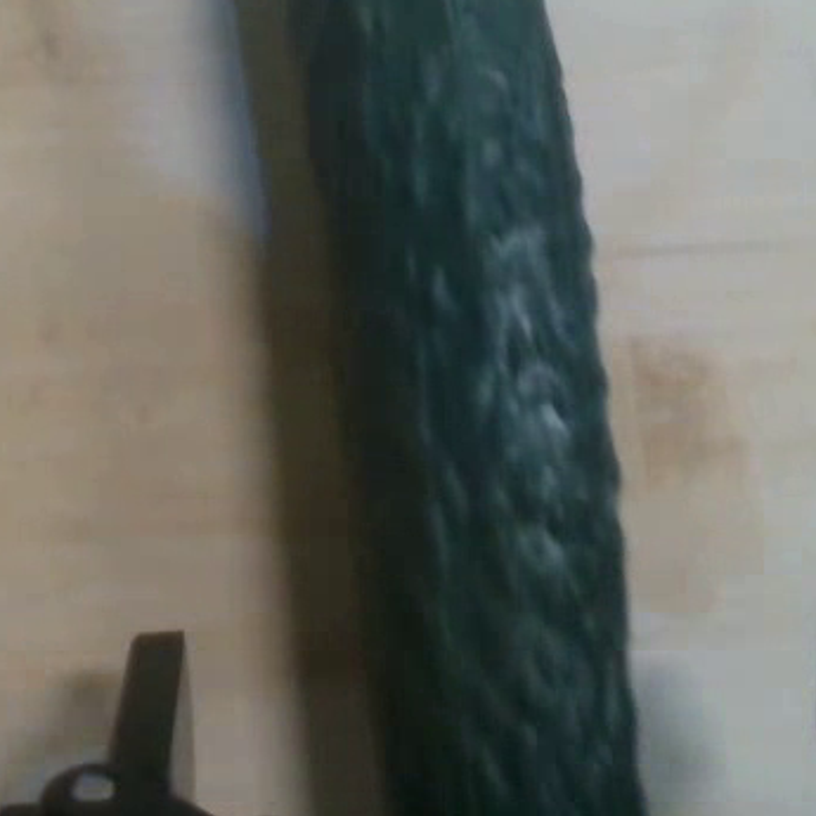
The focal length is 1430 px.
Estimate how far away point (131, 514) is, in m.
0.212
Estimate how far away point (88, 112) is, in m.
0.225
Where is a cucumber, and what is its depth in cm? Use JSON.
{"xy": [441, 150], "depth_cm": 19.3}
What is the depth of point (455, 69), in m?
0.195
